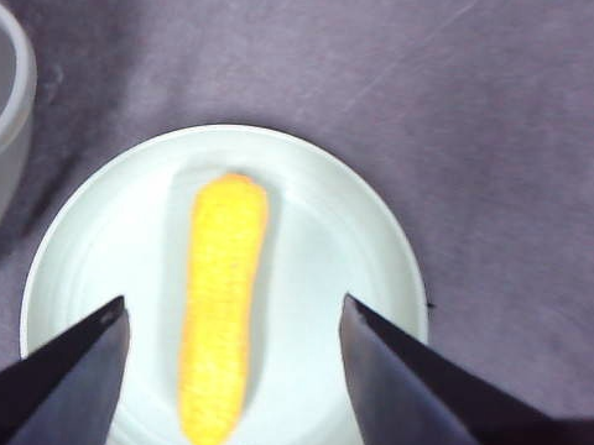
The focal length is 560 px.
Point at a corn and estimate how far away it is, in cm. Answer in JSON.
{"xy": [230, 207], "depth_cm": 27.5}
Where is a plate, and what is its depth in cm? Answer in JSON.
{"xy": [115, 241], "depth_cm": 30.3}
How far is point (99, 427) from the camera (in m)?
0.11
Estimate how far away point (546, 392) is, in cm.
30.0
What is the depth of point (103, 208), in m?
0.30
